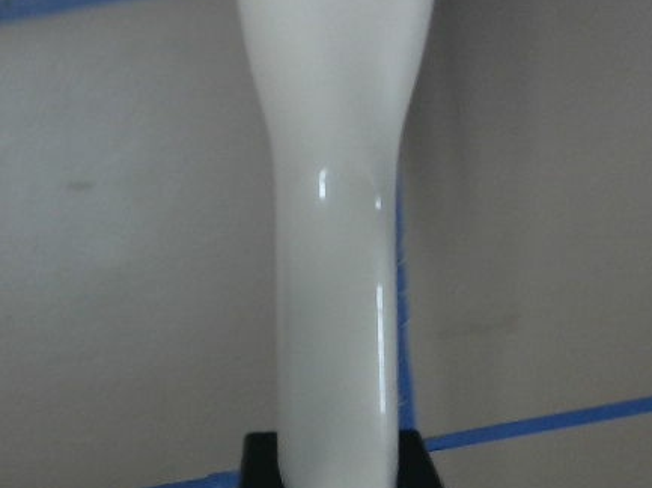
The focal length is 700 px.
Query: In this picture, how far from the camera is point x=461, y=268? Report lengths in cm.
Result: 32.2cm
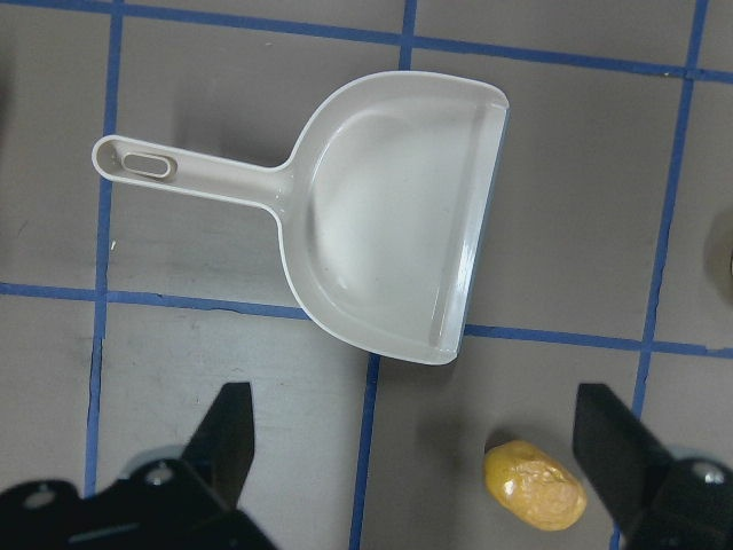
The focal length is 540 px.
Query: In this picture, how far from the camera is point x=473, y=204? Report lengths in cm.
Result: 45.3cm
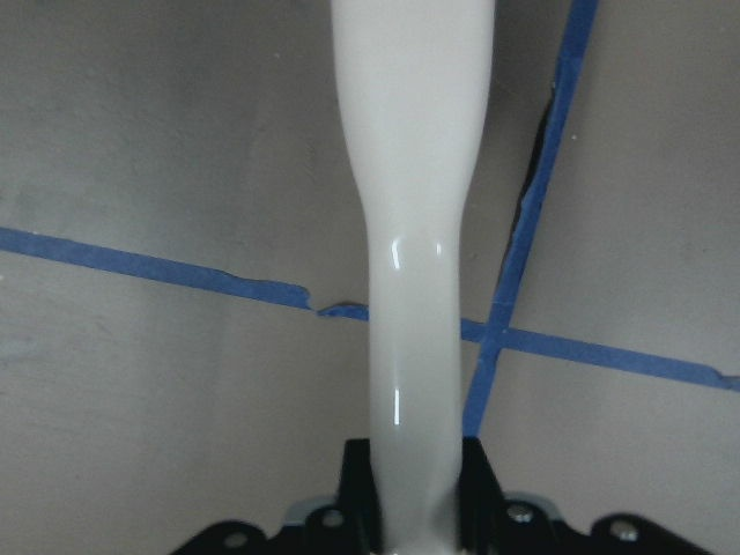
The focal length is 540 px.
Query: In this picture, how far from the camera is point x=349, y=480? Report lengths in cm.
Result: 13.2cm
